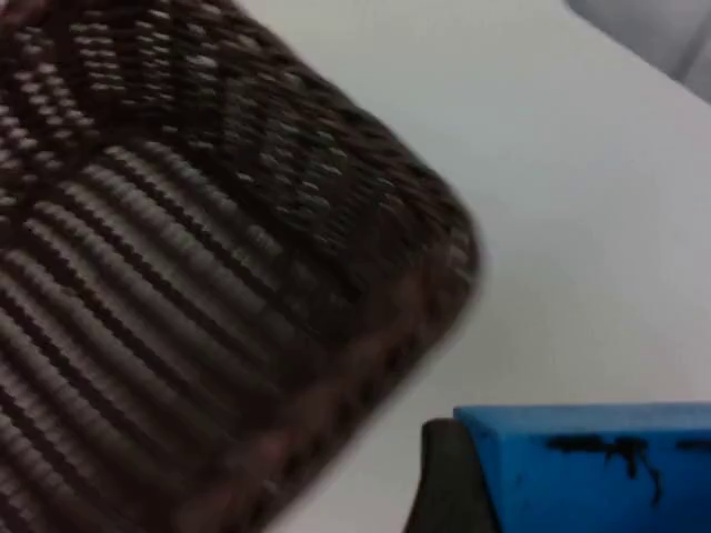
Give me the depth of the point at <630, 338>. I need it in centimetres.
41.0 centimetres
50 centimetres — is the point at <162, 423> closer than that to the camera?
yes
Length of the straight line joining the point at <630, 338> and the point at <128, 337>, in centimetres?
29.4 centimetres
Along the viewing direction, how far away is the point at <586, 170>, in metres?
0.455 metres
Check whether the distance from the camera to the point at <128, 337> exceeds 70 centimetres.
no
